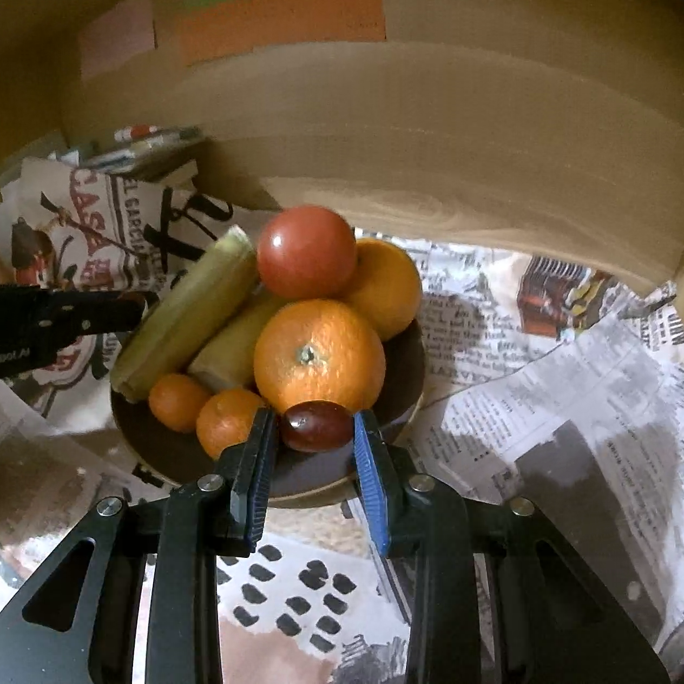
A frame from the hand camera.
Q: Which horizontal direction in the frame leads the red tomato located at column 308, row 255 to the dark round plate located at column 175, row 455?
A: left
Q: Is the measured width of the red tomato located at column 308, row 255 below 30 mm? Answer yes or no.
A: no
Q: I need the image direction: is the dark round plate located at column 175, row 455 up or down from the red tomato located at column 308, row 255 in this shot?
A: down
